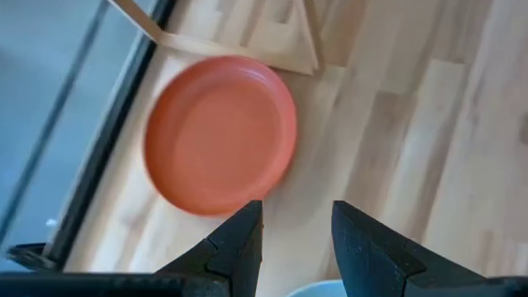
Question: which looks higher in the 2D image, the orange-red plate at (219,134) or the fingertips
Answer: In the 2D image, the orange-red plate at (219,134) appears higher than the fingertips.

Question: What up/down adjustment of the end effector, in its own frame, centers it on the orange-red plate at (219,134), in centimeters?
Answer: The gripper should go 4 centimeters down.

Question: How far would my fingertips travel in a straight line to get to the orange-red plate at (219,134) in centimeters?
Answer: I estimate 29 centimeters.

